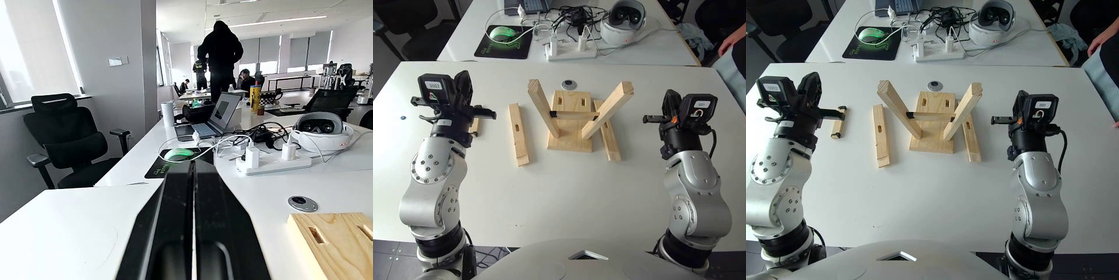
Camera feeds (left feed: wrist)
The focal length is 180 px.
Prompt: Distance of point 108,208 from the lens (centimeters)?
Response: Looks like 45.2 cm.

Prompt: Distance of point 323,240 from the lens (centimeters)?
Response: Looks like 28.7 cm.

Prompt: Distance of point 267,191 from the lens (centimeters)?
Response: Looks like 46.5 cm.

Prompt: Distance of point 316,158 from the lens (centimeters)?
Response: Looks like 60.8 cm.

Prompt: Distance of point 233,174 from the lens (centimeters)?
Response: Looks like 56.6 cm.

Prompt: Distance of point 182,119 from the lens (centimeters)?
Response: Looks like 136.1 cm.

